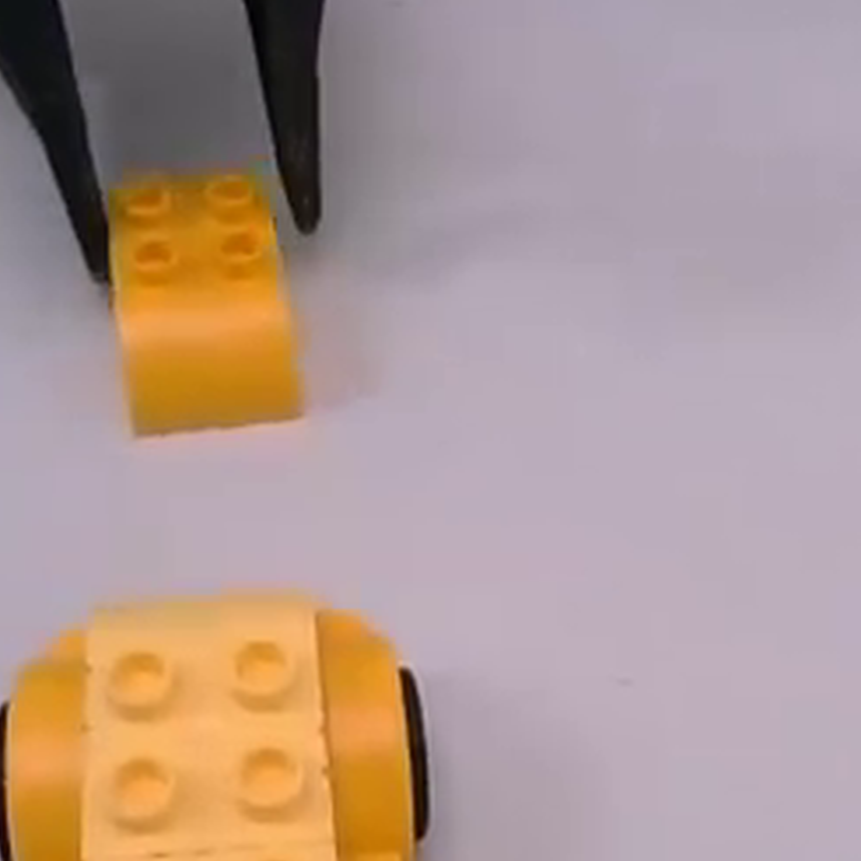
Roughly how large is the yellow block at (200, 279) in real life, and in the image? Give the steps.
Real span: about 5.2 cm
Edges: (188, 171), (217, 429)
Apparent span = sqrt((217 - 188)^2 + (429 - 171)^2) = 260 px
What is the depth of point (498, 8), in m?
0.354
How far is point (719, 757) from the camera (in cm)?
22.8
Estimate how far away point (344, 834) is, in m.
0.192
